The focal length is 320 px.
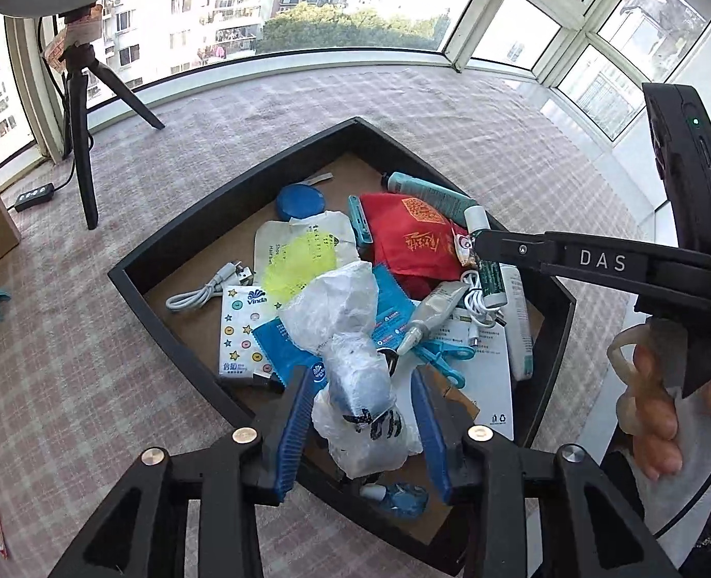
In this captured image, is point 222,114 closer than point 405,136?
Yes

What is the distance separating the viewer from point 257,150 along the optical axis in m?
0.35

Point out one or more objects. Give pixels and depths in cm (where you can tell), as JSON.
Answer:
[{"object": "black tray", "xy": [188, 229], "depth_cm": 23.8}, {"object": "crumpled clear plastic bag", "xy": [353, 354]}, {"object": "tissue pack", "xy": [241, 333], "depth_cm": 21.9}]

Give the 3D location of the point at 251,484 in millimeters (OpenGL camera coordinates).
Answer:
(-25, -47, -63)

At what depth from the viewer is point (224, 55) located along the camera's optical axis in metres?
0.38

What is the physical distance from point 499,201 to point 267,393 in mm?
407

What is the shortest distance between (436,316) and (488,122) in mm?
532

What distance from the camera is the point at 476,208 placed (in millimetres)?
211

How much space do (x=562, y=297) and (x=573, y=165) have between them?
556mm

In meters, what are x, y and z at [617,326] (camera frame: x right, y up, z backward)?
(0.446, -0.064, -0.403)

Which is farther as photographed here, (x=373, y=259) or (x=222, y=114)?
(x=222, y=114)

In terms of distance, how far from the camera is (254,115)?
0.37 meters

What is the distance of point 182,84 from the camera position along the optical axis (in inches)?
13.93

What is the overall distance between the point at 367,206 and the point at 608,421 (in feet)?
1.44

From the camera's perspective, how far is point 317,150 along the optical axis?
1.059 feet

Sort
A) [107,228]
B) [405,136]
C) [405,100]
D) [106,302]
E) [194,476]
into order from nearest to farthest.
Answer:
[194,476] < [106,302] < [107,228] < [405,136] < [405,100]

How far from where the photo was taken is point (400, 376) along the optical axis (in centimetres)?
22.3

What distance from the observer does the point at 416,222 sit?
0.948 ft
